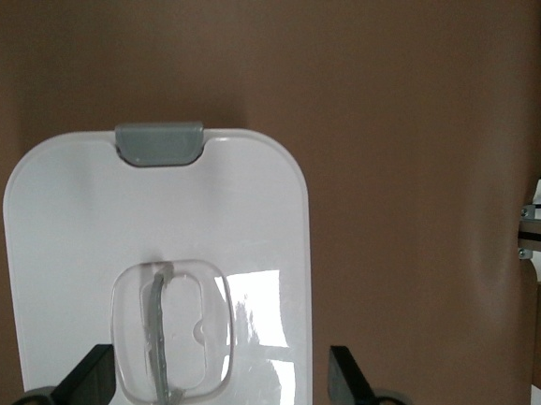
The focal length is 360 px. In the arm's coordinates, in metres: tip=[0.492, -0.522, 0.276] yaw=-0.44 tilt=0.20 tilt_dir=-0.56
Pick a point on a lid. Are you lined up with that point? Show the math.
Lid: at (178, 264)
Spot straight below the gripper: (199, 286)
Gap right in the image ≈ -0.017 m
Gap up in the image ≈ 0.021 m
Image right, in the arm's axes = (cos(yaw), sin(yaw)) = (cos(-0.44), sin(-0.44)) = (0.905, -0.426)
Image up, in the arm's axes = (-sin(yaw), cos(yaw)) = (0.426, 0.905)
Move = gap right · image right + gap up · image up = -0.017 · (0.905, -0.426) + 0.021 · (0.426, 0.905) = (-0.006, 0.026) m
Goal = tip + move = (0.492, -0.522) + (-0.006, 0.026) = (0.486, -0.496) m
Length of the move = √((-0.006)² + 0.026²) = 0.027 m
Lined up (within 0.02 m)? 0.027 ≥ 0.02, so no
